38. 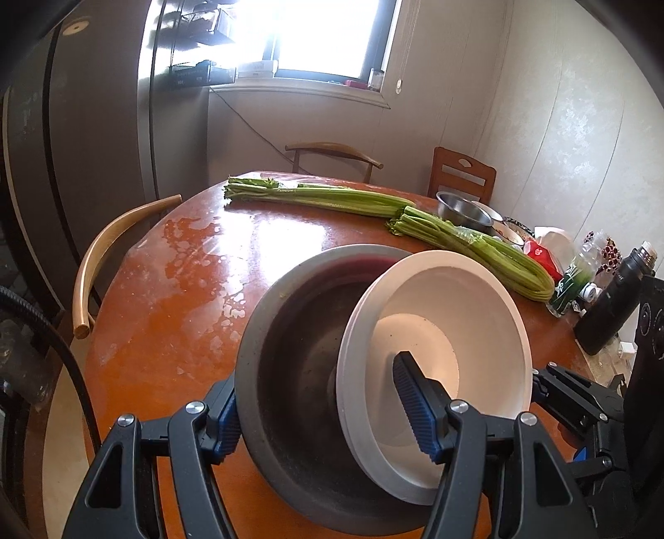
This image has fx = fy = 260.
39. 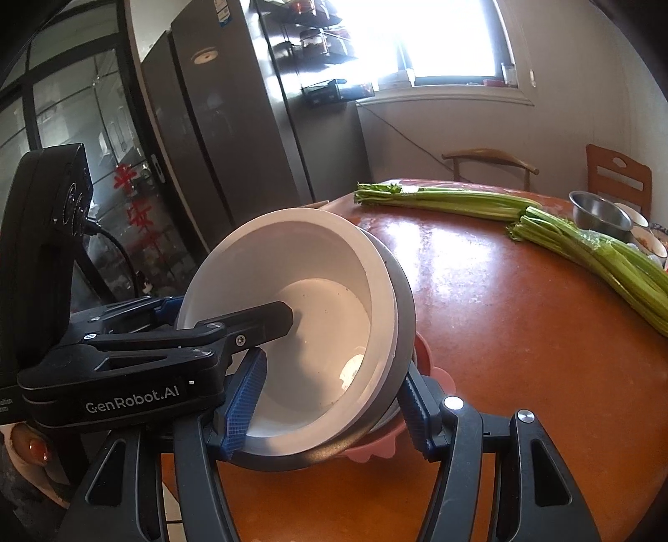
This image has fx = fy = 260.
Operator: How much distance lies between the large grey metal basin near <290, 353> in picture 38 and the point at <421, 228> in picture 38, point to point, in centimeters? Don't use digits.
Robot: forty-six centimetres
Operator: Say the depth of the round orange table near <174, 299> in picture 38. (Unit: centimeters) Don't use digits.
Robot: twenty-eight centimetres
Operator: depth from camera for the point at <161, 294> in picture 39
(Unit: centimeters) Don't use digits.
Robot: one hundred twenty-eight centimetres
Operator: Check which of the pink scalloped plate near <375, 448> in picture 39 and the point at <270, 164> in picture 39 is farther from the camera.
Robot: the point at <270, 164> in picture 39
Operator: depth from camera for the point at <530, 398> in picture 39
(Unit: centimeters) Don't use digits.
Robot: seventeen centimetres
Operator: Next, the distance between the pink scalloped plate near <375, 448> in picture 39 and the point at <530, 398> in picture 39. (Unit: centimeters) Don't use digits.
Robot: sixteen centimetres
